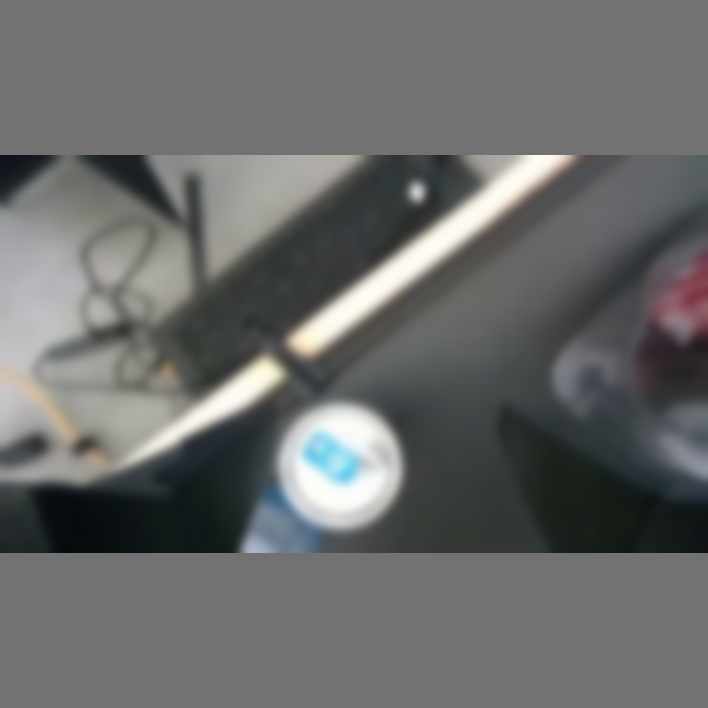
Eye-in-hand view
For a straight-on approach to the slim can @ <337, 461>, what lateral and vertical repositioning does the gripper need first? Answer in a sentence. Move 1.9 cm to the left and 3.8 cm down to align with the slim can @ <337, 461>.
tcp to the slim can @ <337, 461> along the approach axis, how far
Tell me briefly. Something like 3.1 cm.
